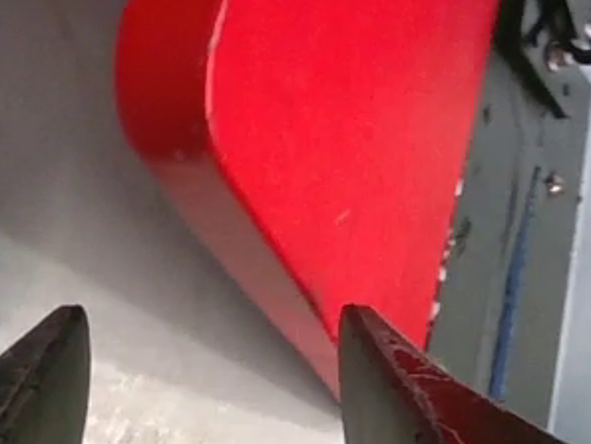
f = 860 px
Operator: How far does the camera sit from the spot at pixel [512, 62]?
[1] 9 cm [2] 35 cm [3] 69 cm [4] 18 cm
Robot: [2] 35 cm
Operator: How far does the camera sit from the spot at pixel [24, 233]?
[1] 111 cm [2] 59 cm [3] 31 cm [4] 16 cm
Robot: [4] 16 cm
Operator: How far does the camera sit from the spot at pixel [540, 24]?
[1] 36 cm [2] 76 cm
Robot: [1] 36 cm
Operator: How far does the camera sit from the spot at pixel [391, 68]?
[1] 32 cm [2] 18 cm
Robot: [2] 18 cm
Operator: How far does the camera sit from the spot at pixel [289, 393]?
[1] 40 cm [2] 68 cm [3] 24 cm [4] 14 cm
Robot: [3] 24 cm
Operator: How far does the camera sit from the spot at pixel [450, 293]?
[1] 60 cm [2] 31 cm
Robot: [2] 31 cm
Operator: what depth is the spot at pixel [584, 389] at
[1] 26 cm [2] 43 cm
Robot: [2] 43 cm
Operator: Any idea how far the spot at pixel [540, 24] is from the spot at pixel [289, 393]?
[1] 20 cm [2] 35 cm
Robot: [1] 20 cm
